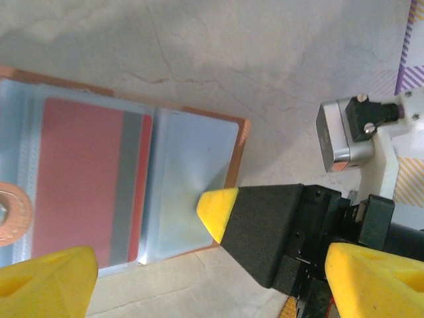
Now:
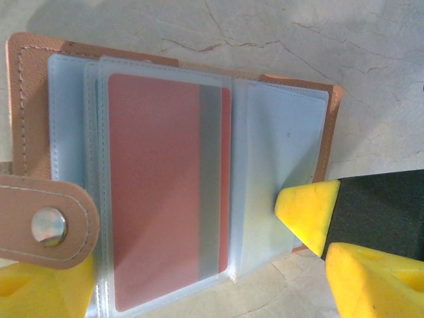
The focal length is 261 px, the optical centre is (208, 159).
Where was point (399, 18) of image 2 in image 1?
[312, 72]
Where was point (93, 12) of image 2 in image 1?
[70, 46]
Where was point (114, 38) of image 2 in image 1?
[85, 66]
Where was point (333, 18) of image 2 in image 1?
[260, 67]
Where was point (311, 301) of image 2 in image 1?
[226, 288]
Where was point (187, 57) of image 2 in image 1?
[141, 86]
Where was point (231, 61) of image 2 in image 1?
[176, 92]
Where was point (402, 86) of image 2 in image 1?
[313, 123]
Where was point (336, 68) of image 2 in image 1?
[260, 105]
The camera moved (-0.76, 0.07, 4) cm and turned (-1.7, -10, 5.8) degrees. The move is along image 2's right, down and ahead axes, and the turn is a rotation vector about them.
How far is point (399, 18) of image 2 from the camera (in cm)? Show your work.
Match in image 1: (312, 72)
Lens distortion: small
With the camera's turn undone = (312, 72) rotated by (1.7, 10, -5.8) degrees = (360, 41)
Parallax in x = 360 - 399 = -39 px
Pixels from centre = 360 - 208 = 152 px
Depth = (focal length × move right - pixels from centre × move ahead) / parallax = (261 × (-0.76) - 152 × 4) / (-39) = (-198.36 - 608) / (-39) = -806.36 / (-39) = 20.7 cm
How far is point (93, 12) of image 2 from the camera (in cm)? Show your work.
Match in image 1: (70, 46)
Lens distortion: small
With the camera's turn undone = (70, 46) rotated by (1.7, 10, -5.8) degrees = (112, 57)
Parallax in y = 57 - 12 = 45 px
Pixels from centre = 57 - 159 = -102 px
Depth = (focal length × move down - pixels from centre × move ahead) / parallax = (261 × 0.07 - (-102) × 4) / 45 = (18.27 - (-408)) / 45 = 426.27 / 45 = 9.5 cm
